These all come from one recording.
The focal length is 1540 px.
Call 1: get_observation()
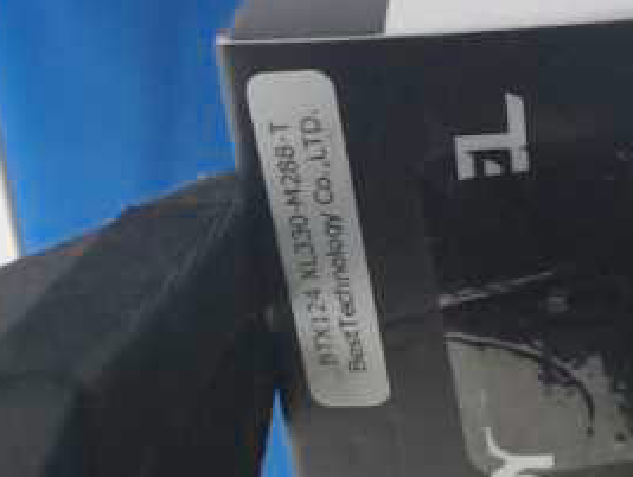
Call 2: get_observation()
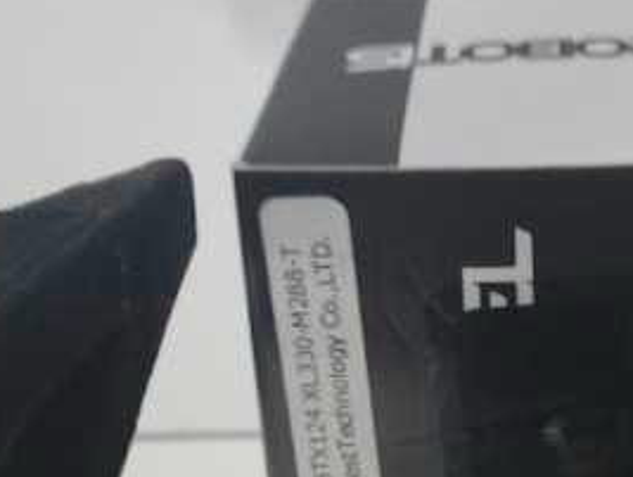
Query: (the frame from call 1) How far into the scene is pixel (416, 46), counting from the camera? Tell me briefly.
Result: Around 129 mm.
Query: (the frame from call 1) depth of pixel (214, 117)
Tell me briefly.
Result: 456 mm.
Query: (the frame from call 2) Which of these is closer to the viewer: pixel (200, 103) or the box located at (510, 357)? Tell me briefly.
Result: The closer one is the box located at (510, 357).
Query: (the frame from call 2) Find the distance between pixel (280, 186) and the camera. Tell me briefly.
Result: 134 mm from the camera.
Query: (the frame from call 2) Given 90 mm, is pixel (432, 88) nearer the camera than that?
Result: Nope
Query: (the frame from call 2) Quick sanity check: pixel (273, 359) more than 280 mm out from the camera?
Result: Nope
